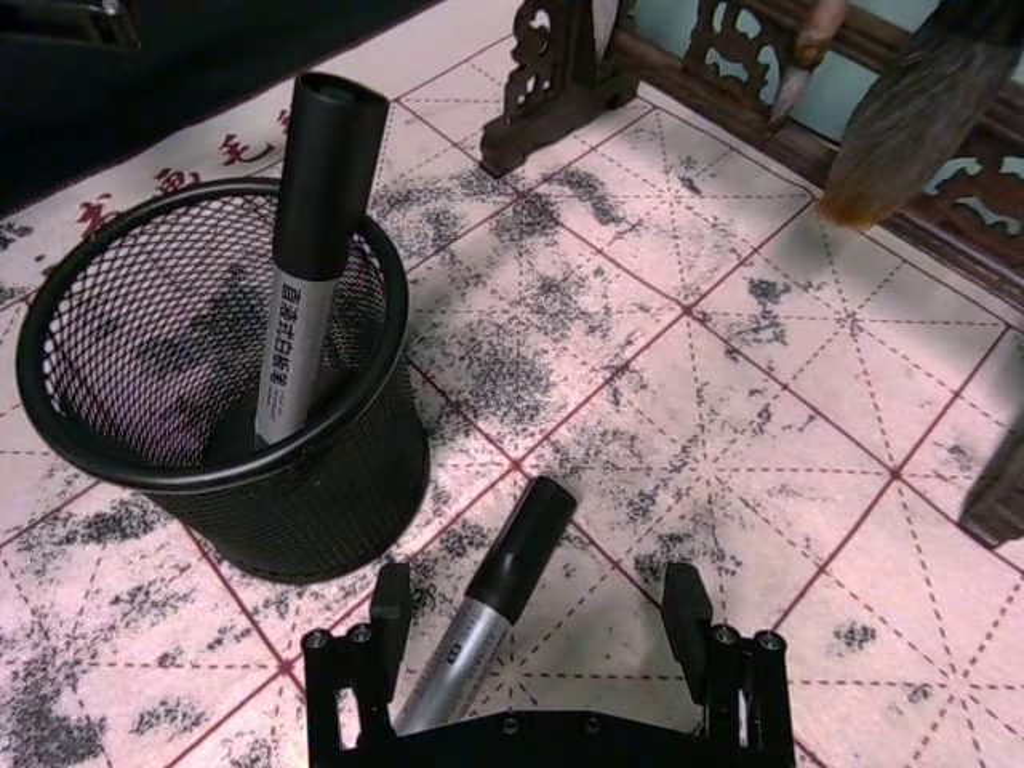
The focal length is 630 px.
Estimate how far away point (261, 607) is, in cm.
20.5
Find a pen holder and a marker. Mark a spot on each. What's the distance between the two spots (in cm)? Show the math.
Pen holder: at (272, 503), depth ~ 15.2 cm
Marker: at (500, 591), depth ~ 19.3 cm
Difference across the image ~ 6.5 cm
Depth difference = 19.3 - 15.2 = 4.1 cm
Distance = sqrt(difference across the image**2 + depth difference**2) = sqrt(6.5**2 + 4.1**2) = 7.7 cm
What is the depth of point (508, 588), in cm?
19.4
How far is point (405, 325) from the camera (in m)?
0.147
